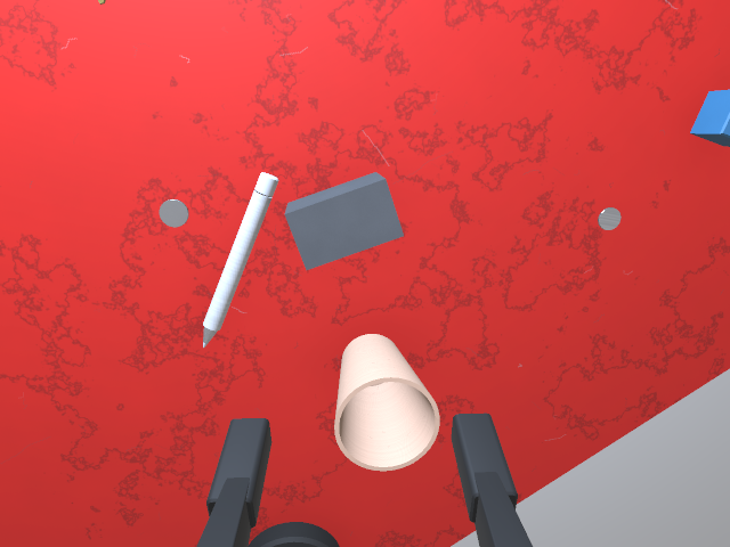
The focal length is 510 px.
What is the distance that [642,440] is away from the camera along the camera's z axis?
1317mm

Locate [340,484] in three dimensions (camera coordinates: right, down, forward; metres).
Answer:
(-0.021, 0.185, 0.447)

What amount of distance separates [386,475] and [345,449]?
0.140 meters

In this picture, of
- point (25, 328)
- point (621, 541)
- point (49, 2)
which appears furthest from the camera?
point (621, 541)

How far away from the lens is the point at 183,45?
1.110 feet

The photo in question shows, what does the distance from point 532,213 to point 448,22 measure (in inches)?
5.99

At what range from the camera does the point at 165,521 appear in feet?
1.439

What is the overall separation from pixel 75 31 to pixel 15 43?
3.9cm

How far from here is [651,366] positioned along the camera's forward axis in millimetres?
446

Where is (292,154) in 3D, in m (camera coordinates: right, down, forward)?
(-0.052, -0.085, 0.365)

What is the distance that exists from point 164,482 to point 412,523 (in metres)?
0.221

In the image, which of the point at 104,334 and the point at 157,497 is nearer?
the point at 104,334

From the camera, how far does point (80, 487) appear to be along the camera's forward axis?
42.1cm

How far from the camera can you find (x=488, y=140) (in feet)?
1.236

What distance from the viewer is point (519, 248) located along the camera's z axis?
40.3 centimetres

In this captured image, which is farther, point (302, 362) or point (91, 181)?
point (302, 362)

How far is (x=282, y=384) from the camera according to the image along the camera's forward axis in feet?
1.359
